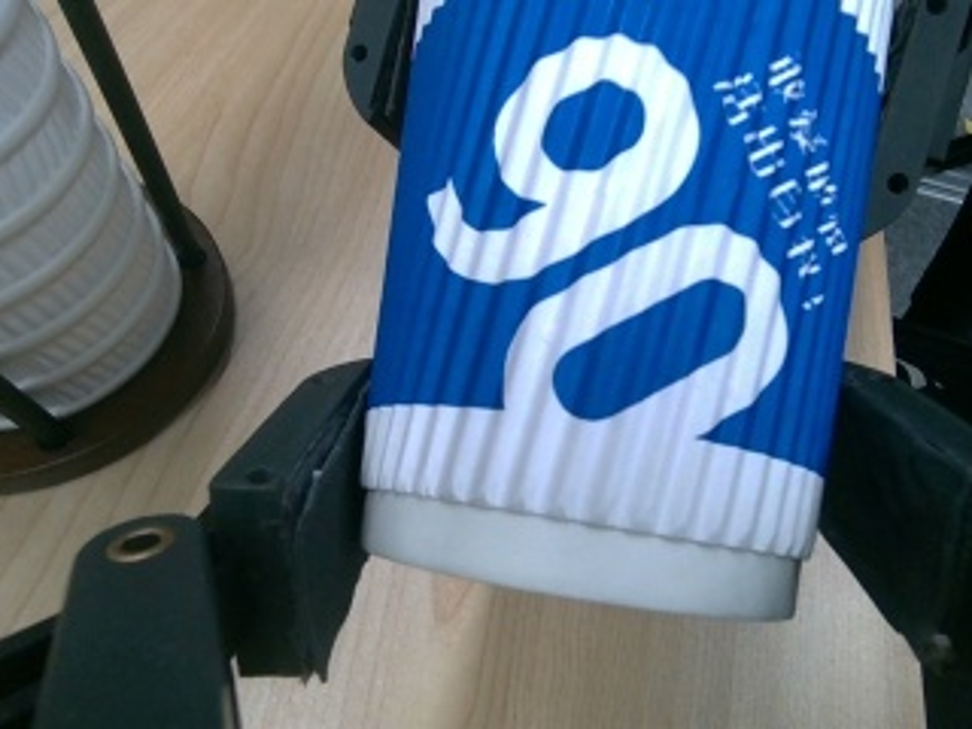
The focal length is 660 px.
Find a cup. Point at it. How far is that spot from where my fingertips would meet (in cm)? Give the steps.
Where the fingertips would meet: at (582, 408), depth ≈ 11.4 cm
Cup: at (612, 287), depth ≈ 6.2 cm
Ahead = object depth - fingertip depth = 6.2 - 11.4 = -5.2 cm
Right of the fingertips ≈ -0.2 cm
Down from the fingertips ≈ -1.5 cm
Straight-line distance = √(ahead² + right² + down²) = √((-5.2)² + (-0.2)² + (-1.5)²) = 5.4 cm
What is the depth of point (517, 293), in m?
0.063
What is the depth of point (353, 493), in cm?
8.2
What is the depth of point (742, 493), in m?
0.065
